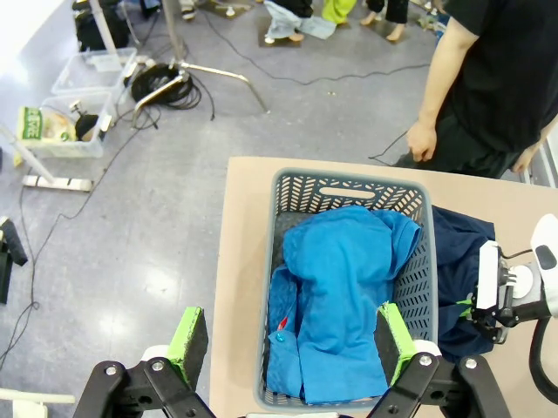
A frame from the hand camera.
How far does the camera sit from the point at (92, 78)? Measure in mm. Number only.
1735
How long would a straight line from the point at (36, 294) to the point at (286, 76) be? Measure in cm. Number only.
183.3
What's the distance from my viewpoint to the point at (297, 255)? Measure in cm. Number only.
41.8
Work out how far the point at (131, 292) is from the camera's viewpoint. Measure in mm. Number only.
1243
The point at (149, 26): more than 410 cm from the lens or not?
no
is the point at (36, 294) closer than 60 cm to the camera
no
